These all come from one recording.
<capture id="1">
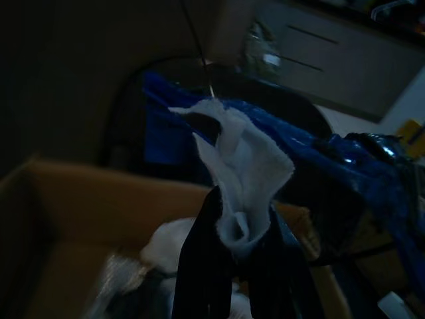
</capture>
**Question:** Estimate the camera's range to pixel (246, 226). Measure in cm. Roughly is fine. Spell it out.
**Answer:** Seven centimetres.

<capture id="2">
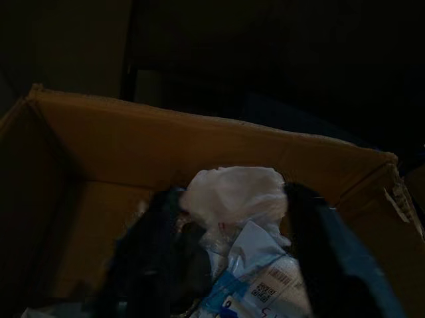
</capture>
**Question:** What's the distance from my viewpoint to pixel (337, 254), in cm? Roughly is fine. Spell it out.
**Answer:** Seven centimetres.

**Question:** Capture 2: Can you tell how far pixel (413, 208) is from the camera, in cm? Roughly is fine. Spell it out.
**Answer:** Twenty-nine centimetres.

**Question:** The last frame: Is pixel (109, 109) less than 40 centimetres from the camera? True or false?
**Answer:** True.

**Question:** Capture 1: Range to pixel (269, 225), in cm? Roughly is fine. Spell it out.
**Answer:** Seven centimetres.

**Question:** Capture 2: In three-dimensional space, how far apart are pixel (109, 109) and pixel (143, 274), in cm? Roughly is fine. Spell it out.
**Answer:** Twenty-one centimetres.

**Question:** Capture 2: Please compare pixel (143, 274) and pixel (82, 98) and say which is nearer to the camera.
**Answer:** Pixel (143, 274).

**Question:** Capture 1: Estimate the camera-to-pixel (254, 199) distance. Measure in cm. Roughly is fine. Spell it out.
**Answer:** Seven centimetres.

